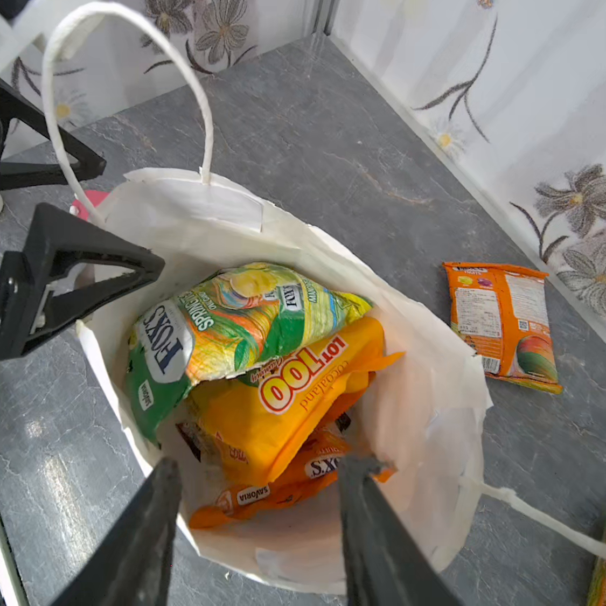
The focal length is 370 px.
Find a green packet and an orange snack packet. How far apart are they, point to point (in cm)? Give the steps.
Green packet: at (258, 311), depth ≈ 23.1 cm
Orange snack packet: at (499, 311), depth ≈ 45.4 cm
Difference across the image ≈ 30.0 cm
Depth difference = 45.4 - 23.1 = 22.3 cm
Distance = √(difference across the image² + depth difference²) = √(30.0² + 22.3²) = 37.4 cm
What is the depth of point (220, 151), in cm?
55.0
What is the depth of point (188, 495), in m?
0.250
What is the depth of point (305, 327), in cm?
22.9
